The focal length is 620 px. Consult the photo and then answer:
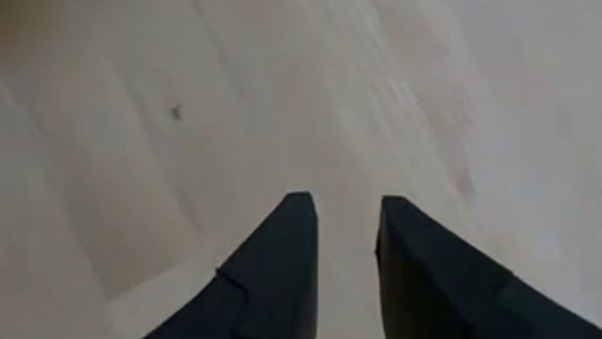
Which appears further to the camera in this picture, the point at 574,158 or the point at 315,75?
the point at 574,158

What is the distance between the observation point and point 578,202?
350 mm

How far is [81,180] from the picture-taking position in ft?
0.835

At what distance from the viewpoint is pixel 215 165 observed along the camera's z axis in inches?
10.87

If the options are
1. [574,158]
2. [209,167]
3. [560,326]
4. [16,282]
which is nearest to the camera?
[560,326]

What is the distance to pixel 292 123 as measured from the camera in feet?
0.955

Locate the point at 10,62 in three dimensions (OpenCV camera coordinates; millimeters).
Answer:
(-120, -44, 247)

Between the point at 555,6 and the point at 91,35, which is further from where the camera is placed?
the point at 555,6

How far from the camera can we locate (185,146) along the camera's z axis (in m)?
0.272

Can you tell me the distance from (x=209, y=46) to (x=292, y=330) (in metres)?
0.228

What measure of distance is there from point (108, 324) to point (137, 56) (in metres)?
0.113

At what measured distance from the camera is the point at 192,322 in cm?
6.5

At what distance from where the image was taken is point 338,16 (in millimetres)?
305

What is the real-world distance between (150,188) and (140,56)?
0.190 ft

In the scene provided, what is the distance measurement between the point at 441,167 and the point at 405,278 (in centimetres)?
24.4

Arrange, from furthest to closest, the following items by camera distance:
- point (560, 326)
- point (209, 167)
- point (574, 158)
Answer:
1. point (574, 158)
2. point (209, 167)
3. point (560, 326)

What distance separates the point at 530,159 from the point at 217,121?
0.173 metres

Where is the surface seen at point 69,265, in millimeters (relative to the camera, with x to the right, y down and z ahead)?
(-94, 38, 251)

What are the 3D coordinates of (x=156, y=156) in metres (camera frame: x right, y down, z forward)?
(-0.063, -0.006, 0.267)

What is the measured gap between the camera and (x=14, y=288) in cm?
24.2

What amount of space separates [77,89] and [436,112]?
17.6 centimetres

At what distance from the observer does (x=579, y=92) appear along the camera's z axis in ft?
1.175

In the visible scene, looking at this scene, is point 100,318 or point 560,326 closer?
point 560,326
